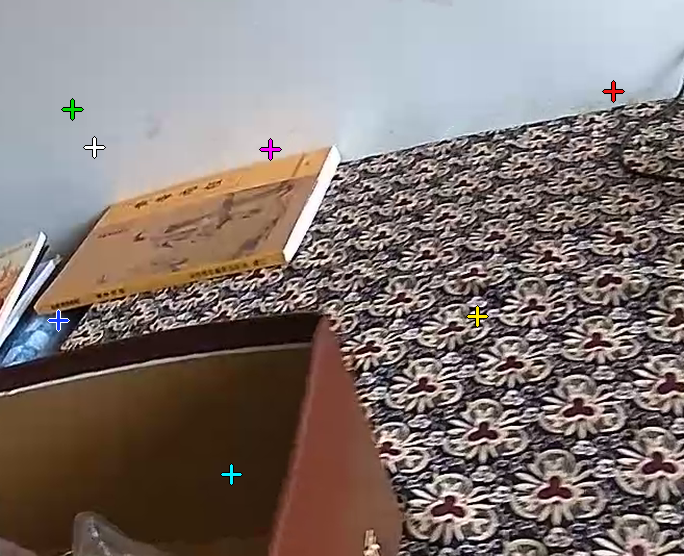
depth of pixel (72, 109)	75.3 cm.
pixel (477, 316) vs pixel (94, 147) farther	Pixel (94, 147).
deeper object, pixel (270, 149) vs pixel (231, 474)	Pixel (270, 149).
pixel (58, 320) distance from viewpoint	68.3 cm.
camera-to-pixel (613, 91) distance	63.3 cm.
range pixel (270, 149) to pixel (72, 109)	20.9 cm.
